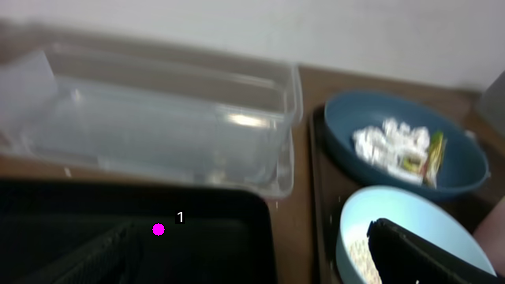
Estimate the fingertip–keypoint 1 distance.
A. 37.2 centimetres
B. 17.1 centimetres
B.
